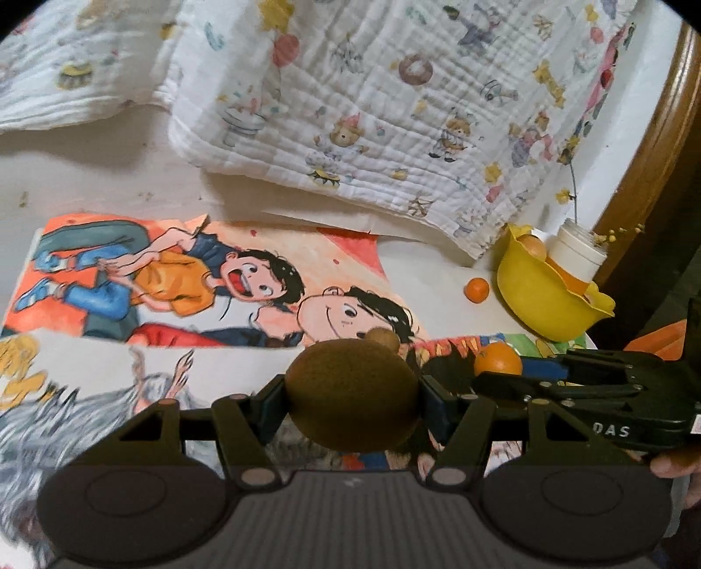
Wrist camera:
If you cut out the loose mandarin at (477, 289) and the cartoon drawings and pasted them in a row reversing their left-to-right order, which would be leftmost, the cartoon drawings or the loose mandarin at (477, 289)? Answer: The loose mandarin
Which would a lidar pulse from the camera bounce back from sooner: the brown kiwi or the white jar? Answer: The brown kiwi
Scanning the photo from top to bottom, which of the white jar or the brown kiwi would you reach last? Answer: The brown kiwi
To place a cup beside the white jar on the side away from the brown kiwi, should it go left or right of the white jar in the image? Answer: Right
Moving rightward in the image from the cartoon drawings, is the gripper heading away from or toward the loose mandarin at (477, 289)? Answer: Toward
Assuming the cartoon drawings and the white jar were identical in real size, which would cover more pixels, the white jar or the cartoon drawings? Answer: The cartoon drawings
